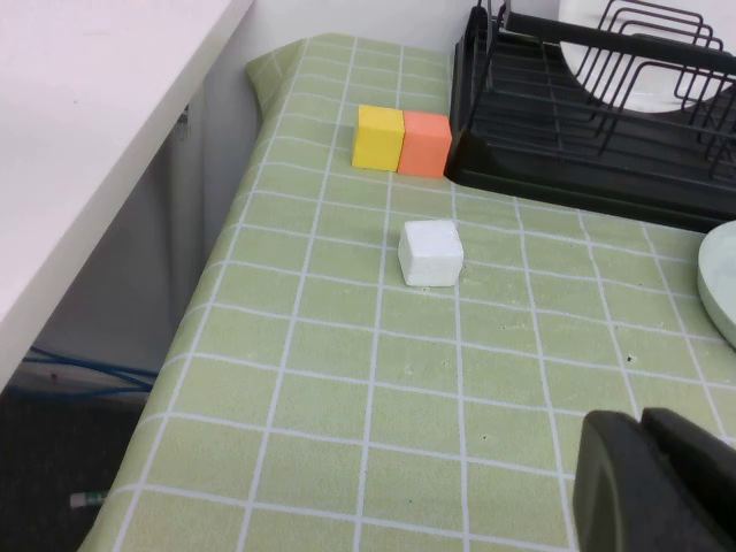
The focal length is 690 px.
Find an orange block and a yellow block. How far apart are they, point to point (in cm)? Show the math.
Orange block: at (428, 137), depth: about 53.6 cm
Yellow block: at (380, 129), depth: about 53.2 cm
Difference in the image plane: about 3.8 cm
Depth difference = 53.6 - 53.2 = 0.4 cm
Total distance = sqrt(difference in the image plane^2 + depth difference^2) = sqrt(3.8^2 + 0.4^2) = 3.8 cm
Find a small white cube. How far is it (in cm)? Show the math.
Location: (430, 247)
Opposite edges: (398, 253), (462, 253)
Apparent size = 462 - 398 = 64 px
Physical size: about 4.3 cm
Distance from the camera = focal length * physical size / apparent size = 690 * 4.3 / 64 = 46.4 cm
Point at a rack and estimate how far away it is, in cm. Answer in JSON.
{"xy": [535, 137], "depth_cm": 58.5}
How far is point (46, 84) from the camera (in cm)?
51.4
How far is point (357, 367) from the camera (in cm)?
39.1
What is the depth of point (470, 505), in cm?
33.4
